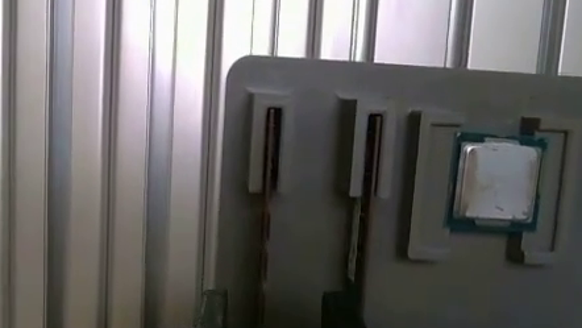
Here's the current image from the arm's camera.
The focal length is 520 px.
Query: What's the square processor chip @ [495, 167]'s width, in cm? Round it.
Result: 3 cm.
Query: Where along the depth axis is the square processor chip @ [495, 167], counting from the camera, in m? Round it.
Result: 0.20 m.
